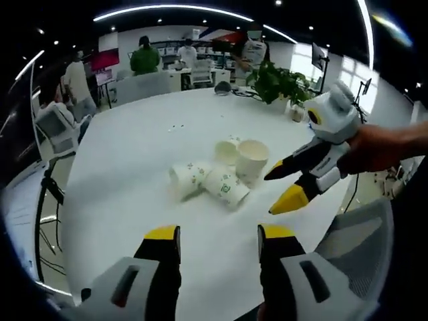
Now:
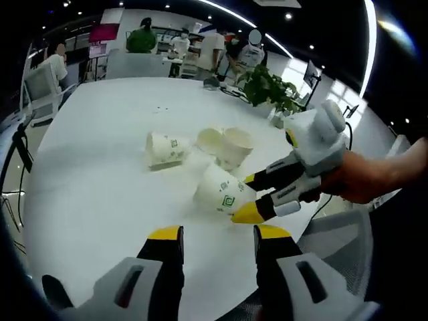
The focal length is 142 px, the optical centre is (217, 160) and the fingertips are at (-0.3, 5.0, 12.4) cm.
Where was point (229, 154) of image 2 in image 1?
[245, 166]
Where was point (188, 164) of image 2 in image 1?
[209, 180]
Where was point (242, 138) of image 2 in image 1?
[256, 150]
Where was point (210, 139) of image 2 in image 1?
[228, 150]
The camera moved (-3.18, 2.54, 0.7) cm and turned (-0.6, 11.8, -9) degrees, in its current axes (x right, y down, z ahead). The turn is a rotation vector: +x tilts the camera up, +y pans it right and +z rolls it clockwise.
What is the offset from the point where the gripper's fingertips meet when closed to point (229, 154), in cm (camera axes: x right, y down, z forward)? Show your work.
In image 1: (245, 166)
Lens distortion: small
With the camera's turn undone = (245, 166) rotated by (0.6, -11.8, 9) degrees = (214, 166)
Parallax in x = 214 - 229 = -15 px
Pixels from centre = 214 - 217 = -3 px
Depth = (focal length · move right - pixels from centre · move ahead) / parallax = (142 · (-3.18) - (-3) · 0.7) / (-15) = (-451.56 - (-2.1)) / (-15) = -449.46 / (-15) = 30.0 cm
Right of the camera = (x - centre x) · depth / focal length = (229 - 217) · 30.0 / 142 = 2.5 cm
Down from the camera = (y - centre y) · depth / focal length = (154 - 160) · 30.0 / 142 = -1.3 cm
Offset = (right, down, depth) - fingertips = (2.5, -1.3, 30.0) - (-0.3, 5.0, 12.4) = (2.8, -6.3, 17.6) cm
Between the fingers? no
